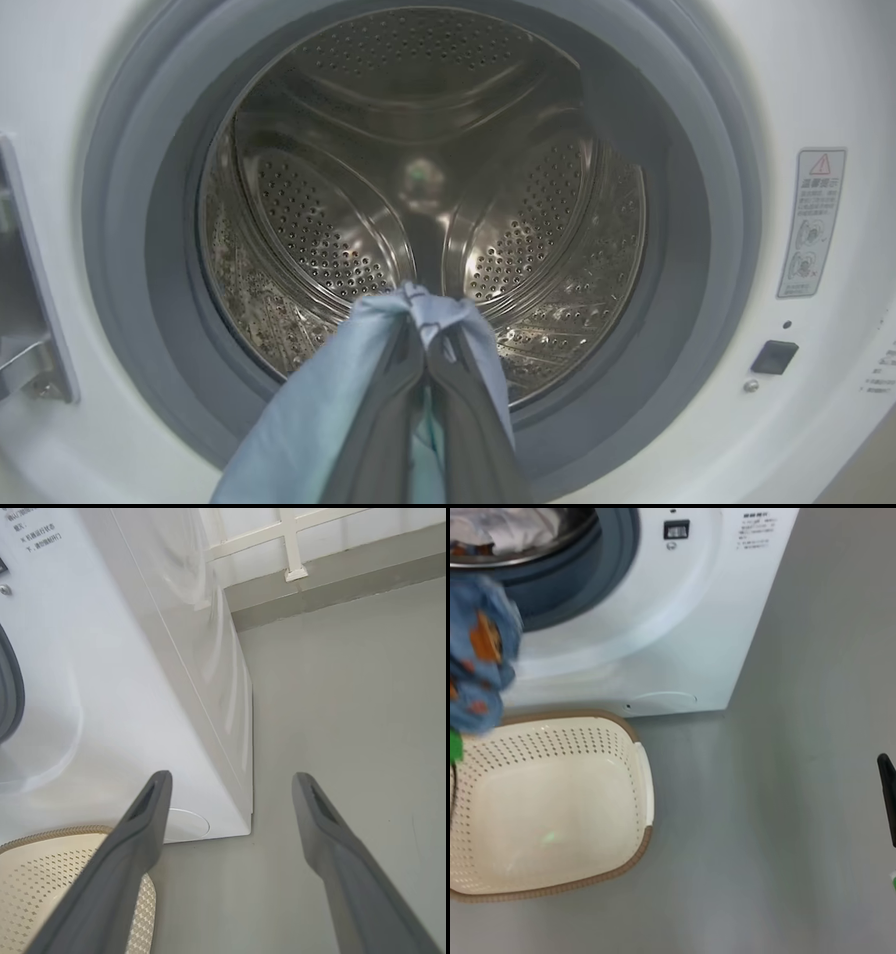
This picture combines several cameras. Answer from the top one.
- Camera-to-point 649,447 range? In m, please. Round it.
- 0.24 meters
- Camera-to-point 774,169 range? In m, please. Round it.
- 0.18 meters
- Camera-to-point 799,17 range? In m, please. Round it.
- 0.16 meters
